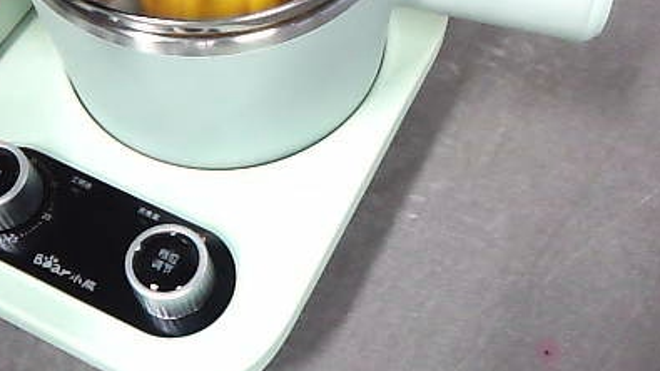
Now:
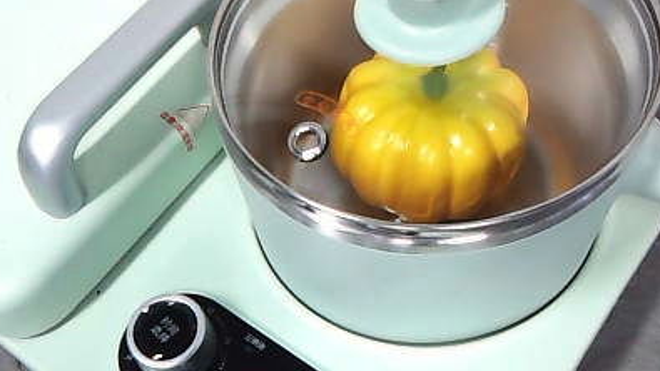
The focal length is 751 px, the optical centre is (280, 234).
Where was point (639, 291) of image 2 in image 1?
[428, 118]
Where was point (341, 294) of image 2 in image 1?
[156, 120]
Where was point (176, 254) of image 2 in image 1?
out of view
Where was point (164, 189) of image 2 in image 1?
out of view
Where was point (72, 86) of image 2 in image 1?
out of view
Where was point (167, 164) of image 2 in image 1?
out of view
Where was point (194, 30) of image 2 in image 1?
out of view
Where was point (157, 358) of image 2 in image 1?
out of view
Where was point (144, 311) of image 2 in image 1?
out of view
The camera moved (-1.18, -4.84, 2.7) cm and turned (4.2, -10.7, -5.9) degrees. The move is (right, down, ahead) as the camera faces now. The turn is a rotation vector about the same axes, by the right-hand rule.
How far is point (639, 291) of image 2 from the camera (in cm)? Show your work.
In image 1: (428, 118)
Lens distortion: small
Without the rotation = (428, 118) rotated by (-4.2, 10.7, 5.9) degrees = (588, 193)
Disparity in y = 193 - 291 = -98 px
Pixels from centre = 193 - 234 = -41 px
Depth = (focal length · move down - pixels from centre · move ahead) / disparity = (751 · (-4.84) - (-41) · 2.7) / (-98) = (-3634.84 - (-110.7)) / (-98) = -3524.14 / (-98) = 36.0 cm
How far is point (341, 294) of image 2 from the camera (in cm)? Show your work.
In image 1: (156, 120)
Lens distortion: small
Without the rotation = (156, 120) rotated by (-4.2, 10.7, 5.9) degrees = (307, 172)
Disparity in y = 172 - 294 = -122 px
Pixels from centre = 172 - 234 = -62 px
Depth = (focal length · move down - pixels from centre · move ahead) / disparity = (751 · (-4.84) - (-62) · 2.7) / (-122) = (-3634.84 - (-167.4)) / (-122) = -3467.44 / (-122) = 28.4 cm
